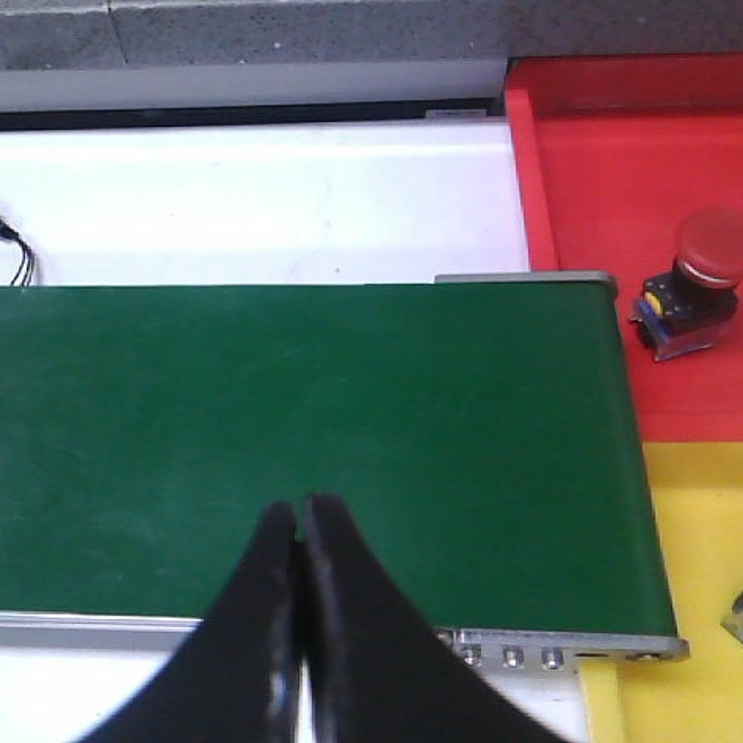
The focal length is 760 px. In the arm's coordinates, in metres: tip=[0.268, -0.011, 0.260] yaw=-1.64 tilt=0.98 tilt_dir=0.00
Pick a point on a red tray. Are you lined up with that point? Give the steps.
Red tray: pixel (598, 165)
Going straight down, the gripper lands at: (367, 738)
Error right in the picture ~ 0.155 m
Error up in the picture ~ 0.300 m
Picture right, in the arm's axes = (cos(yaw), sin(yaw)) = (cos(-1.64), sin(-1.64)) = (-0.069, -0.998)
Picture up, in the arm's axes = (-sin(yaw), cos(yaw)) = (0.998, -0.069)
Move = error right * picture right + error up * picture up = 0.155 * (-0.069, -0.998) + 0.300 * (0.998, -0.069) = (0.289, -0.175) m
Goal = tip + move = (0.268, -0.011) + (0.289, -0.175) = (0.557, -0.186) m
Distance to move = sqrt(0.289**2 + (-0.175)**2) = 0.338 m
Lined up (within 0.02 m)? 0.338 >= 0.02, so no
